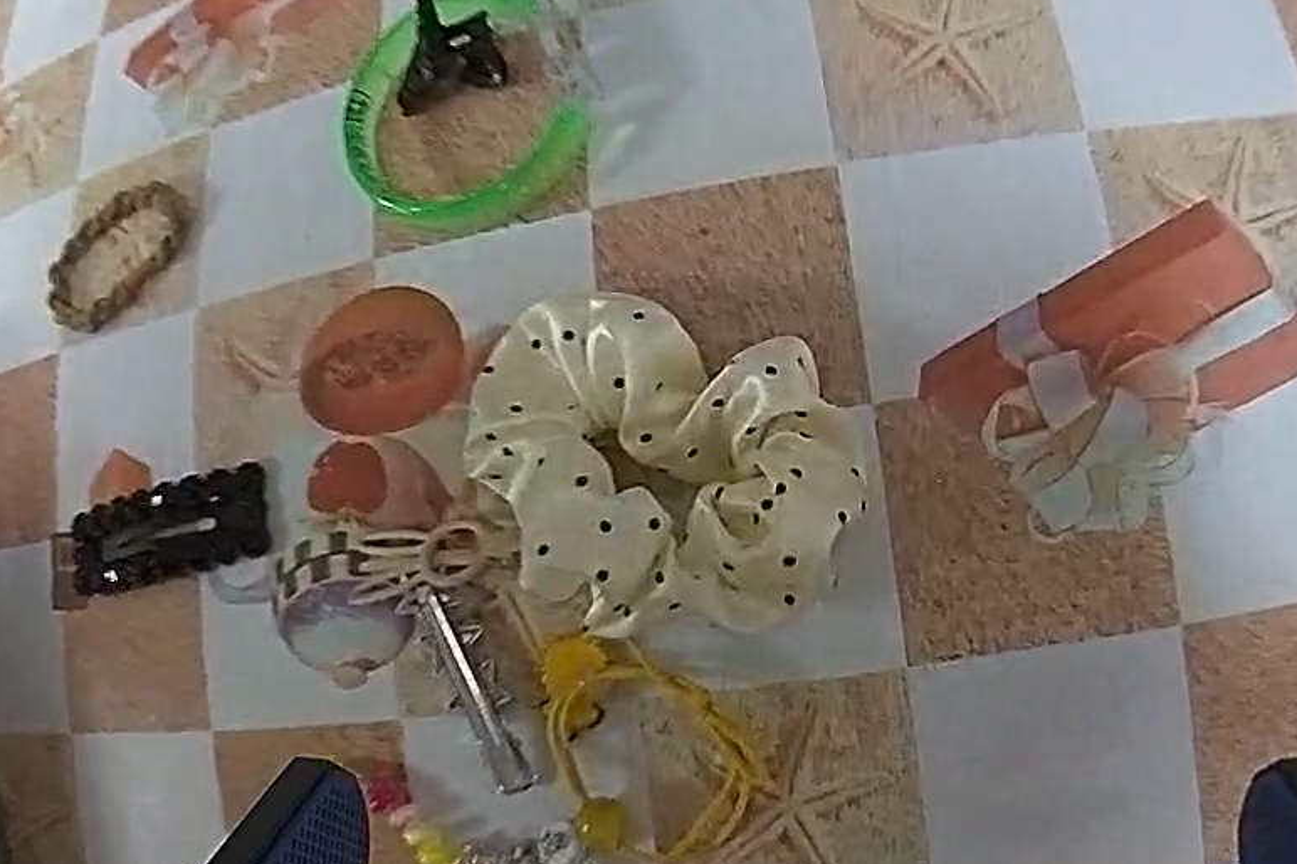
Which side edge of the image is the black hair clip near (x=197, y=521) not close to, left or right? right
A list of the two items meant to run from left to right was accidentally written right to left. Which item heads that mistaken list, the cream scrunchie or the black hair clip? the cream scrunchie
